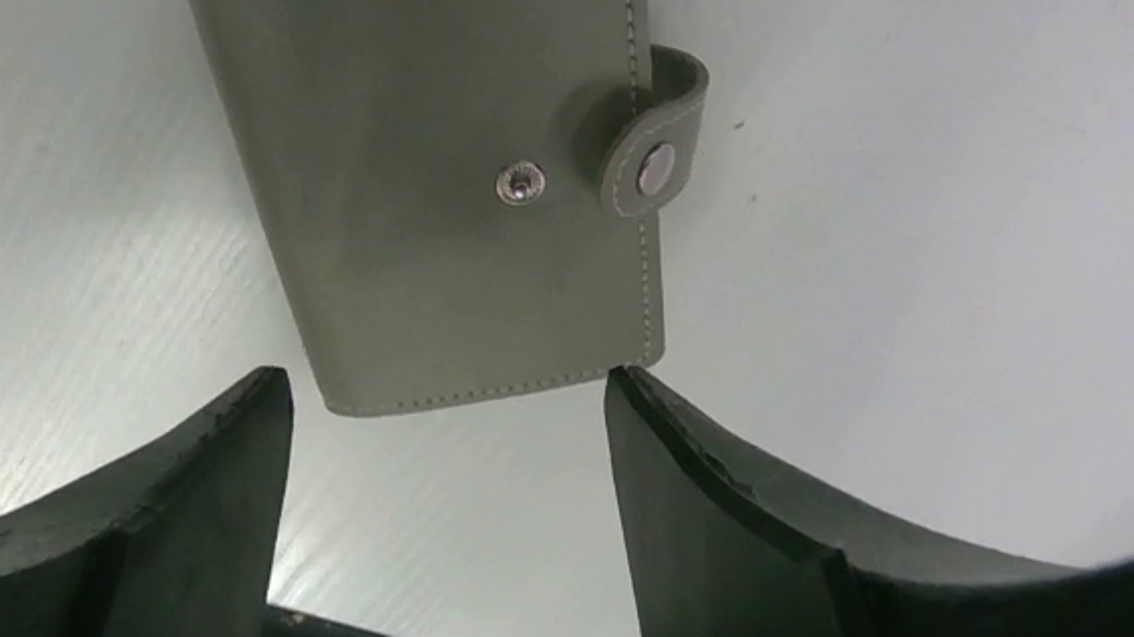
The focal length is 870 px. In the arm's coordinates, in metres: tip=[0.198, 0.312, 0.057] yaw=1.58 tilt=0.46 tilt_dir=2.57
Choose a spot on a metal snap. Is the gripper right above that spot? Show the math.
Metal snap: at (521, 181)
Going straight down, the gripper lands at: (416, 316)
Gap right in the picture ≈ 0.017 m
Gap up in the picture ≈ 0.029 m
Picture right, in the arm's axes = (cos(yaw), sin(yaw)) = (cos(1.58), sin(1.58)) = (-0.009, 1.000)
Picture up, in the arm's axes = (-sin(yaw), cos(yaw)) = (-1.000, -0.009)
Move = gap right * picture right + gap up * picture up = 0.017 * (-0.009, 1.000) + 0.029 * (-1.000, -0.009) = (-0.029, 0.017) m
Target = tip + move = (0.198, 0.312) + (-0.029, 0.017) = (0.169, 0.329) m
Distance to move = sqrt((-0.029)^2 + 0.017^2) = 0.034 m
Lined up (within 0.02 m)? 0.034 >= 0.02, so no
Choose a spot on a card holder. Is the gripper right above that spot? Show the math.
Card holder: at (463, 111)
Going straight down, the gripper lands at: (416, 316)
Gap right in the picture ≈ 0.007 m
Gap up in the picture ≈ 0.042 m
Picture right, in the arm's axes = (cos(yaw), sin(yaw)) = (cos(1.58), sin(1.58)) = (-0.009, 1.000)
Picture up, in the arm's axes = (-sin(yaw), cos(yaw)) = (-1.000, -0.009)
Move = gap right * picture right + gap up * picture up = 0.007 * (-0.009, 1.000) + 0.042 * (-1.000, -0.009) = (-0.042, 0.007) m
Target = tip + move = (0.198, 0.312) + (-0.042, 0.007) = (0.156, 0.319) m
Distance to move = sqrt((-0.042)^2 + 0.007^2) = 0.043 m
Lined up (within 0.02 m)? 0.043 >= 0.02, so no
